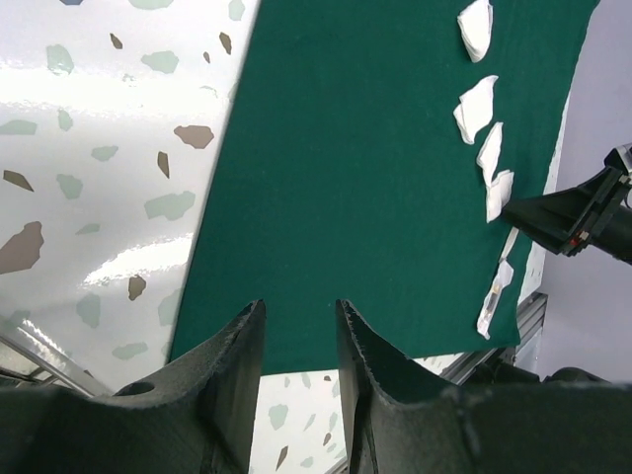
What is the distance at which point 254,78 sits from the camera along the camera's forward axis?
209 mm

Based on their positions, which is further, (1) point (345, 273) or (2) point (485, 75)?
(2) point (485, 75)

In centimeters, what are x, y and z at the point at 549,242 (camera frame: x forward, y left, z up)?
(48.8, -29.0, -0.3)

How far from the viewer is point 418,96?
324mm

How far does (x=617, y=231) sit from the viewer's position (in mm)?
437

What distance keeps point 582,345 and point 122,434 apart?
0.93 m

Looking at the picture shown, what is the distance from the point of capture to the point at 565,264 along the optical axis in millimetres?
750

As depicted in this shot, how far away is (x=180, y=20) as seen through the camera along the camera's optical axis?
17.6 cm

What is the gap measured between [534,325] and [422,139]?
1.993 feet

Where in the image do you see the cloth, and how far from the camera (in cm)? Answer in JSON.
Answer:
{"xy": [374, 178], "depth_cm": 30.2}

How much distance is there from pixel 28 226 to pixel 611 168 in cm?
55.5

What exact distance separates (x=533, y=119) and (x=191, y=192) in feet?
1.73

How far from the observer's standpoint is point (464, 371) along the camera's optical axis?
534 millimetres

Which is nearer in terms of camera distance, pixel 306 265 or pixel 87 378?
pixel 87 378

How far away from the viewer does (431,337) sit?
0.43m

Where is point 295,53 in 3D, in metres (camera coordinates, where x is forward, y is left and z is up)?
(0.226, 0.016, 0.110)

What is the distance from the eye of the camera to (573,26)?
23.61 inches

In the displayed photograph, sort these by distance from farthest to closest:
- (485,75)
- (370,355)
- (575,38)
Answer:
(575,38), (485,75), (370,355)
